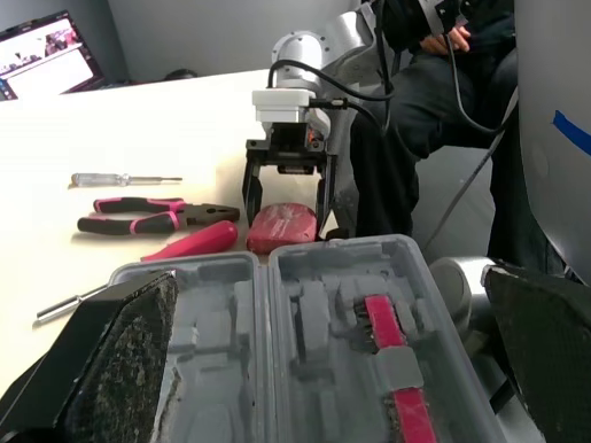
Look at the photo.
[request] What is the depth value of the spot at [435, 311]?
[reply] Approximately 30.4 centimeters.
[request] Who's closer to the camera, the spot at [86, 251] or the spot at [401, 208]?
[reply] The spot at [86, 251].
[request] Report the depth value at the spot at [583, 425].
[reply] Approximately 6.9 centimeters.
